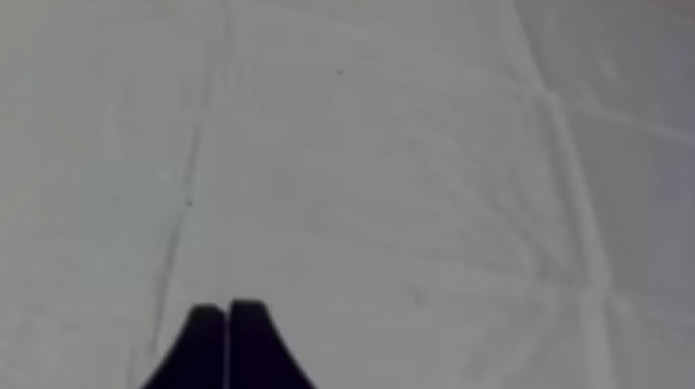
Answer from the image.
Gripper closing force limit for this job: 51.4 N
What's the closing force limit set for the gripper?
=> The gripper's closing force limit is 51.4 N.
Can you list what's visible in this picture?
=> Dark gripper jaws, pale creased cloth-like surface
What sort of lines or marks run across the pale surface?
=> Creases and a few tiny dark specks
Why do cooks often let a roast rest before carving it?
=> Resting helps the meat hold on to its juices when it is cut.
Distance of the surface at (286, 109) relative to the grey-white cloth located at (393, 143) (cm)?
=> approx 6.3 centimeters
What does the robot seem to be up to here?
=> Unclear; no object is being held
